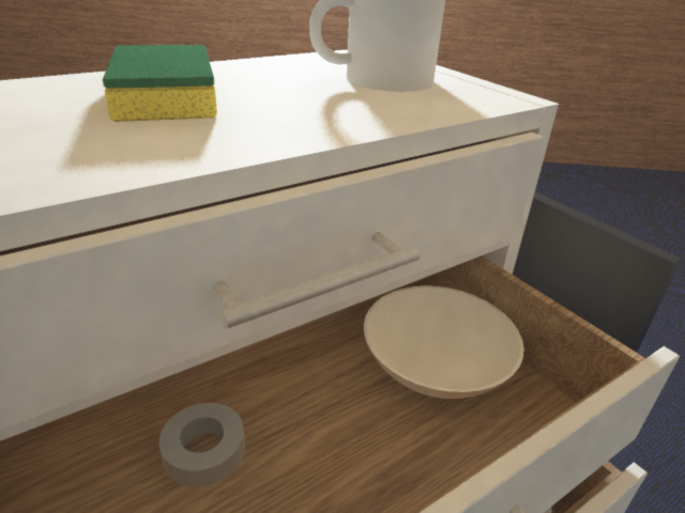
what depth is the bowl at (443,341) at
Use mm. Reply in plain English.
The bowl at (443,341) sits 511 mm from the camera.
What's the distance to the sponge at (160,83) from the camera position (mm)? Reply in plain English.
Measured from the camera, the sponge at (160,83) is 339 mm away.
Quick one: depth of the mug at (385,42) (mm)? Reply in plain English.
The range from the camera to the mug at (385,42) is 422 mm.
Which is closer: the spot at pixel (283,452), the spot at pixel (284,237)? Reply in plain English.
The spot at pixel (283,452) and the spot at pixel (284,237) differ in depth, and the closer of them is the spot at pixel (284,237).
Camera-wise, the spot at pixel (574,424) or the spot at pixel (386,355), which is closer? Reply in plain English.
The nearer to the camera, of the spot at pixel (574,424) and the spot at pixel (386,355), is the spot at pixel (574,424).
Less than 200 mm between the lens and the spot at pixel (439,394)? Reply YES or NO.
NO
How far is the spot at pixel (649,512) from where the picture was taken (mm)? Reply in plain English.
The estimated depth of the spot at pixel (649,512) from the camera is 1311 mm.
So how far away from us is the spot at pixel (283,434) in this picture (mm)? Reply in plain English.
The spot at pixel (283,434) appears at a camera distance of 414 mm.
